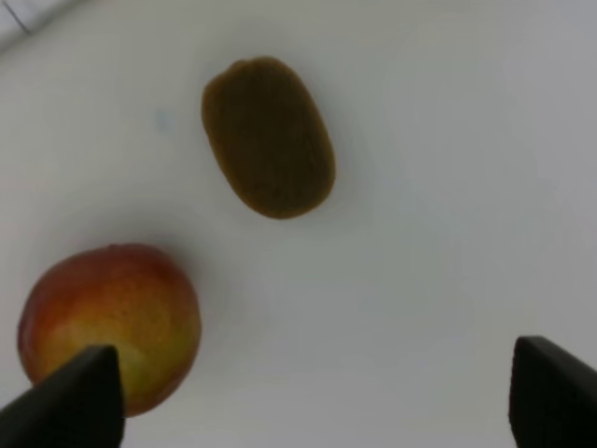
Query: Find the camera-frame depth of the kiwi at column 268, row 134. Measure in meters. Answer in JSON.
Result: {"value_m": 0.260}
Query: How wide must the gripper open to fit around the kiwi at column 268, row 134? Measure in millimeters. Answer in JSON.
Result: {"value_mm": 56}
